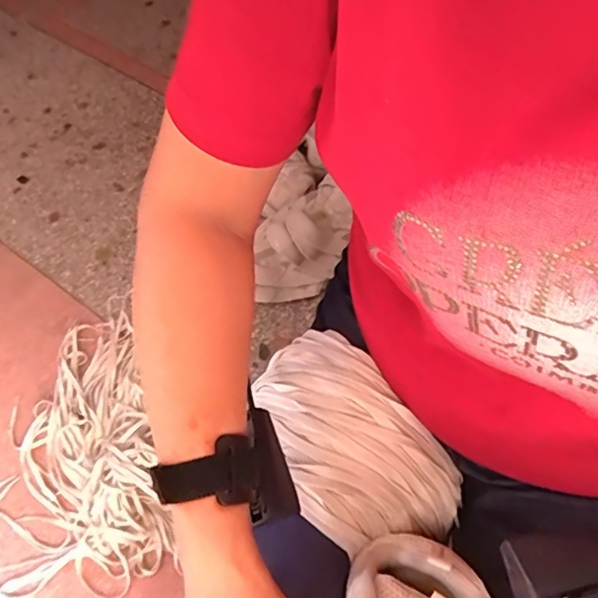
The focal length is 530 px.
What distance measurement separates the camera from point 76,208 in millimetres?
1161

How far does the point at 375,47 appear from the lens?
197 millimetres

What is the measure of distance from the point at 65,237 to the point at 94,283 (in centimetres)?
15.1

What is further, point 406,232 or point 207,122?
point 207,122

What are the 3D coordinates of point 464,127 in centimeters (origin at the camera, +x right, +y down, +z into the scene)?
(5.7, -5.9, 18.3)

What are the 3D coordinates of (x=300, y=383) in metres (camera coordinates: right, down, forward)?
(0.001, 0.065, 0.406)

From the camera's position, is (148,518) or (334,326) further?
(148,518)

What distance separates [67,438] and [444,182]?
0.84m

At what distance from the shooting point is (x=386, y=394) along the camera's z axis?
403mm

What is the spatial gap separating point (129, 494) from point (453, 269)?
68.9 centimetres

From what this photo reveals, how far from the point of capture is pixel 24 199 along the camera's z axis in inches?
47.03

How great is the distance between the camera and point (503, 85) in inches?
6.79

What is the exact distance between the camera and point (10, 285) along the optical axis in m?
1.05

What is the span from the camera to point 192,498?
27.1cm

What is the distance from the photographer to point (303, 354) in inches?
16.87

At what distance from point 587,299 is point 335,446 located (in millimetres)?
233

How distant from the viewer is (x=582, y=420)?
0.26 meters

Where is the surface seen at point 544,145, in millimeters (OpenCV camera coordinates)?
(78, -49, 168)

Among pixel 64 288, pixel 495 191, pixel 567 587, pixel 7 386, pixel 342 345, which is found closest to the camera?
pixel 495 191

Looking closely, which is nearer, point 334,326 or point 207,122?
point 207,122

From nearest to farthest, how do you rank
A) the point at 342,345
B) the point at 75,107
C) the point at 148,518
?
the point at 342,345, the point at 148,518, the point at 75,107

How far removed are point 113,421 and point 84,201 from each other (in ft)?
1.79
